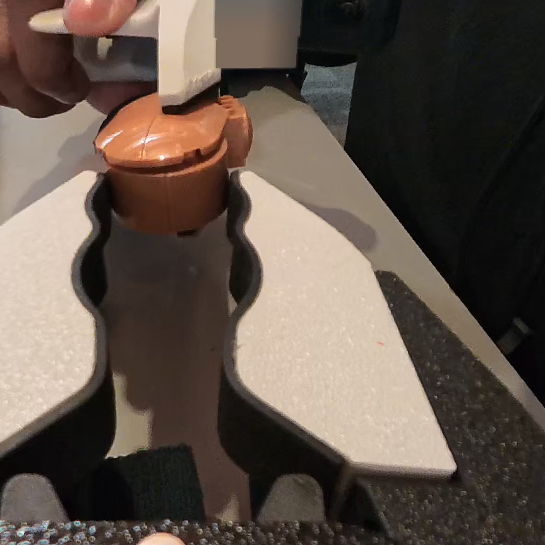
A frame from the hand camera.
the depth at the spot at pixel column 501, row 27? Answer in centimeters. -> 26.3 centimeters, roughly.
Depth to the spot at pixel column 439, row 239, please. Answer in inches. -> About 12.3 inches.
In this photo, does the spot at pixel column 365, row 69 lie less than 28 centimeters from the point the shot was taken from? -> no
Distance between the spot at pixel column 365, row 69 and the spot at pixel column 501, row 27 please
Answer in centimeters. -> 10.8 centimeters or so.
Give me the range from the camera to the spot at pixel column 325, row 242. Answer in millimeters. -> Looks like 104 millimeters.
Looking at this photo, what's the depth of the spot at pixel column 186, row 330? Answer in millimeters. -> I'd estimate 247 millimeters.
